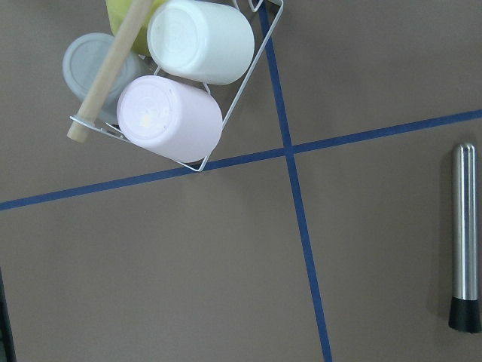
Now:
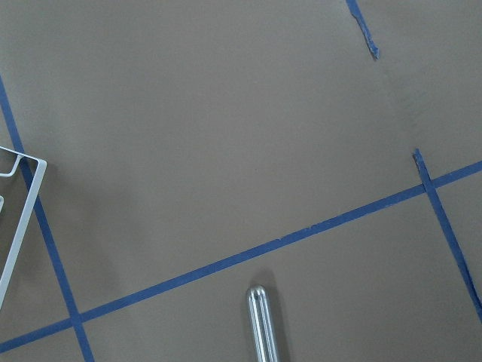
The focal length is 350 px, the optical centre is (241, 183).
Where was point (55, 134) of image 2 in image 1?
out of view
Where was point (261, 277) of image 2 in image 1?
[466, 138]
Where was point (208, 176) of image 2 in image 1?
[432, 42]
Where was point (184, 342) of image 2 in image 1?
[383, 185]
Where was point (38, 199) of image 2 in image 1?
[271, 38]
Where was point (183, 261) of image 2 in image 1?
[395, 114]
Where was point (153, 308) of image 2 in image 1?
[360, 151]
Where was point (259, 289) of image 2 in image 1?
[469, 145]
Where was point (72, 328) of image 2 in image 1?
[284, 157]
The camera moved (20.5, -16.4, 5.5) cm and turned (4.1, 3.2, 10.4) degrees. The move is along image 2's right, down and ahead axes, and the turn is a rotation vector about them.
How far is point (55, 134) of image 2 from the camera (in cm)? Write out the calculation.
Match in image 1: out of view, so can't triangulate
Depth by eye ≈ 38.8 cm
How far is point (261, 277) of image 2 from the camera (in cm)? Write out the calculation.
Match in image 1: (466, 138)
Lens distortion: small
Corrected for the turn = (466, 138) rotated by (-4.1, -3.2, -10.4) degrees = (428, 128)
Disparity in x = 428 - 261 = 167 px
Pixels from centre = 428 - 241 = 187 px
Depth = (focal length × move right - pixels from centre × move ahead) / disparity = (350 × 20.5 - 187 × 5.5) / 167 = (7175 - 1028.5) / 167 = 6146.5 / 167 = 36.8 cm
